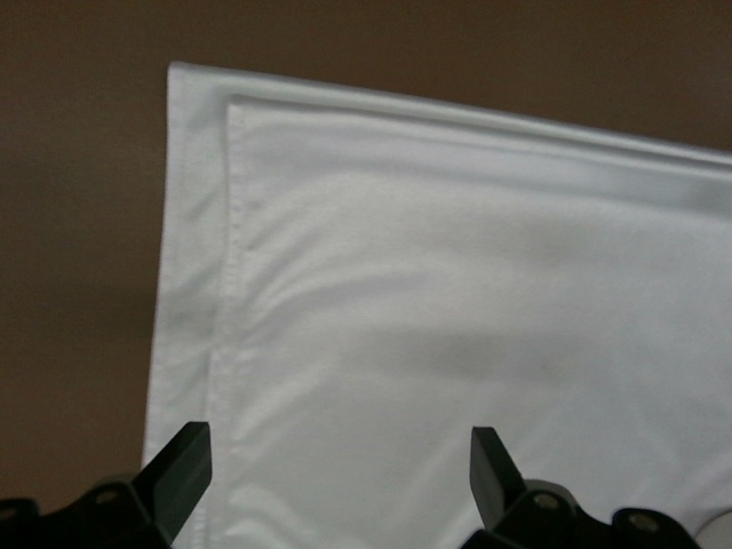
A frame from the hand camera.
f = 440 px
**How far off is the point at column 538, row 336 from whoever took this picture?**
about 32.6 cm

**How far off is the point at column 189, row 288 from whoever took this picture?**
about 30.7 cm

**How far off is the point at column 178, row 20 from whoever took this picture?**
about 28.0 cm

**How far off is the point at column 587, row 461 from whoever took this picture?**
about 34.5 cm

**How far off is the point at column 239, row 252 from whoever took this picture?**
about 30.4 cm

**How far off is the point at column 628, row 137 from whoever took this picture?**
about 30.4 cm

**how far away is the point at column 224, row 154 from the camera in this shot**
about 29.2 cm

**How far off is the point at column 628, row 137 from the point at column 178, row 20?**
about 30.9 cm

